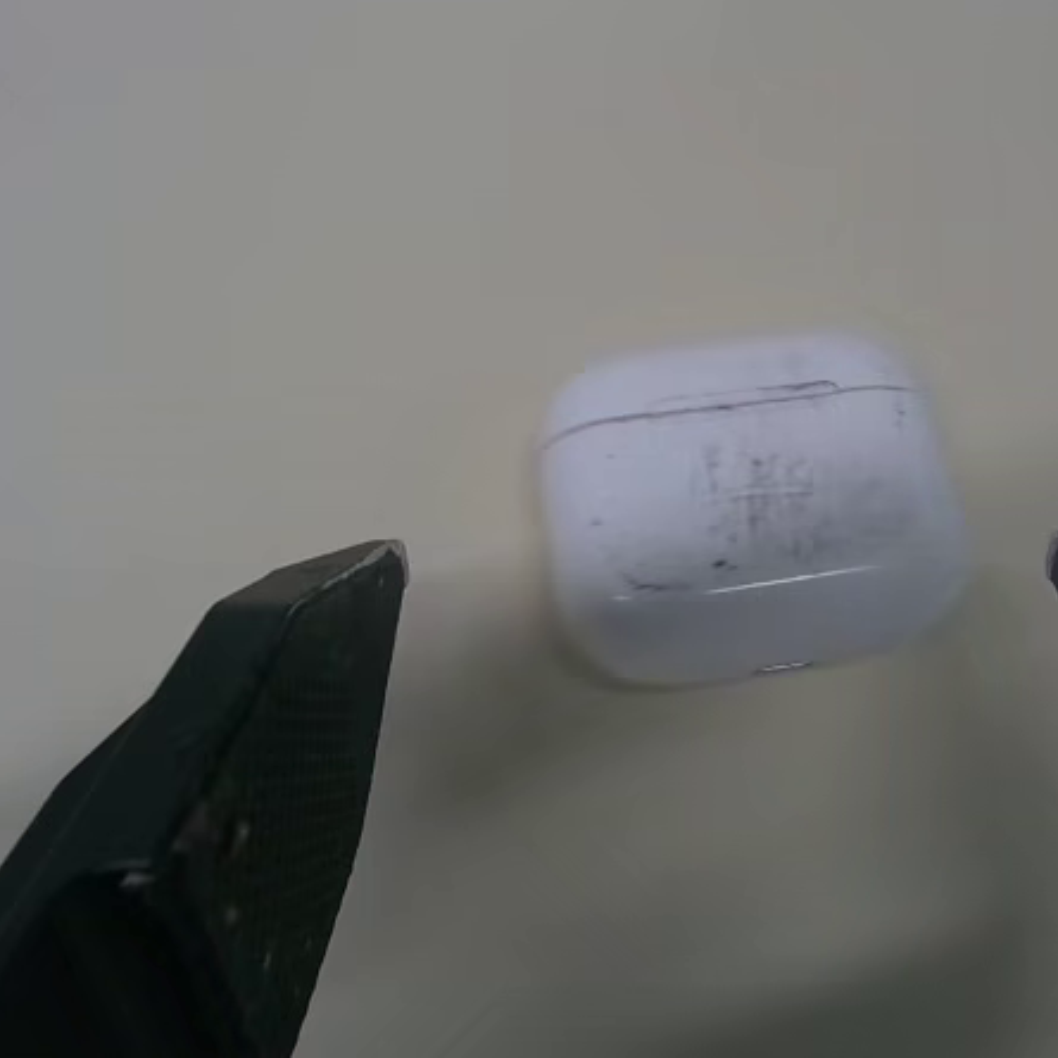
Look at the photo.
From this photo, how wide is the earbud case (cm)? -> 4.6
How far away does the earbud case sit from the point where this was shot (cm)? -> 10.0
